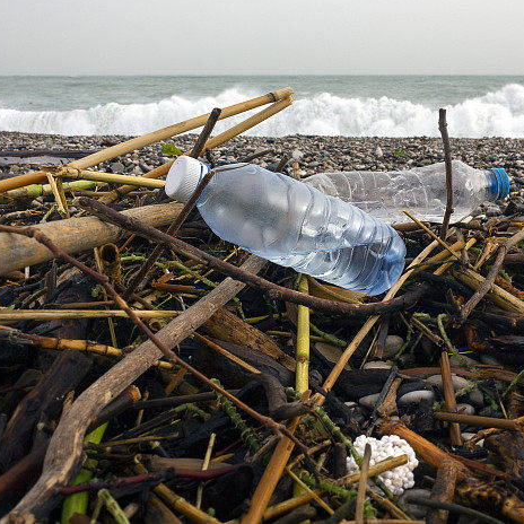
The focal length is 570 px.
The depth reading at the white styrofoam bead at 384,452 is 32.6 cm.
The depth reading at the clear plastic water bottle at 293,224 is 52.5 cm.
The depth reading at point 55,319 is 37.9 cm.
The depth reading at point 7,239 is 28.9 cm.
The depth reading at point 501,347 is 42.1 cm.
